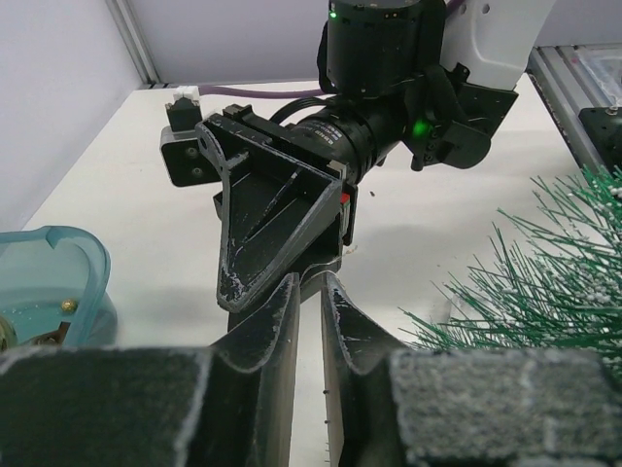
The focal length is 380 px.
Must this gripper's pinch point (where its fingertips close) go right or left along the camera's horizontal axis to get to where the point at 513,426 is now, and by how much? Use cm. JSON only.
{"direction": "right", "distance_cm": 1.8}

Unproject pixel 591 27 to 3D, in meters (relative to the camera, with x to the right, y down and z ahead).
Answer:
(0.465, -0.350, 0.633)

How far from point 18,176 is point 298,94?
0.429 metres

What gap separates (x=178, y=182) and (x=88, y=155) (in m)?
0.402

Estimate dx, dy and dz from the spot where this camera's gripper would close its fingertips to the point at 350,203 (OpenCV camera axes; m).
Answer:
(0.023, -0.037, 0.071)

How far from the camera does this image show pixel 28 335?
0.372m

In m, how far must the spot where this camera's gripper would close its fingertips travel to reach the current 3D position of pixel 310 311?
0.225

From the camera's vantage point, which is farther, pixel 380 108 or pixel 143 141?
pixel 143 141

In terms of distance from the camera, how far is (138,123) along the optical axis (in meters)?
0.635

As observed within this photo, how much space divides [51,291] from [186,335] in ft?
0.511

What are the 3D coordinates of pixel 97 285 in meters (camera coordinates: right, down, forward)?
(-0.178, 0.040, 0.309)

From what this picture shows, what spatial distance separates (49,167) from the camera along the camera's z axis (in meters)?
0.549

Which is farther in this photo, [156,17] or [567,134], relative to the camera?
[156,17]

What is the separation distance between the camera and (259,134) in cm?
22.1

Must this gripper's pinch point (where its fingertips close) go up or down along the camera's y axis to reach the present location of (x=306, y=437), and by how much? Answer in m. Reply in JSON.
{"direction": "down", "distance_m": 0.139}

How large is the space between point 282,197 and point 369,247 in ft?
0.744

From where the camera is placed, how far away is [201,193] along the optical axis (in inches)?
19.67

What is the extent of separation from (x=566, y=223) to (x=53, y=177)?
2.237 ft

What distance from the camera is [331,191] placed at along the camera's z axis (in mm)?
195

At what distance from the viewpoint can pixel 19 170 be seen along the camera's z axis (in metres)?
0.504

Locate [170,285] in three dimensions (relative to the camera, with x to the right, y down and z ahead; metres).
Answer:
(-0.154, 0.052, 0.405)

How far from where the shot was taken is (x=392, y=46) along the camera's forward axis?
0.724 ft

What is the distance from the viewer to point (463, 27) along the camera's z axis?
24.5 cm

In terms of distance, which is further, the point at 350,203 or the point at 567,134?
the point at 567,134

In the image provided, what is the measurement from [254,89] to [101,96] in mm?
264

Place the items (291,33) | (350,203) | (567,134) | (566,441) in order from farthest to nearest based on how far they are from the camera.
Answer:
1. (291,33)
2. (567,134)
3. (350,203)
4. (566,441)

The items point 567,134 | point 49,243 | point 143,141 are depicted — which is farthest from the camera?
point 143,141
